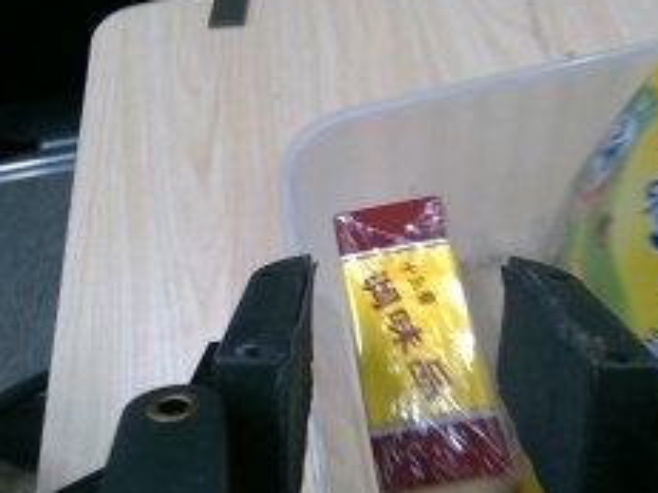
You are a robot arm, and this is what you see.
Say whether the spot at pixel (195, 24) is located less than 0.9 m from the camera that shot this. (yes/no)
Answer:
yes
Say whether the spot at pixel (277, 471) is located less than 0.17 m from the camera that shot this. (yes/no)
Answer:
yes
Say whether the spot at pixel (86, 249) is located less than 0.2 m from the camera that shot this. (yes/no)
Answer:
no
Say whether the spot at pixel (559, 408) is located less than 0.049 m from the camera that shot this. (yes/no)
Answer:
no
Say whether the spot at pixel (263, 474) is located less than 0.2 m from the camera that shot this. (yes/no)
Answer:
yes
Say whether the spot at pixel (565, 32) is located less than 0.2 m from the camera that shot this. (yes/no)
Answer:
no
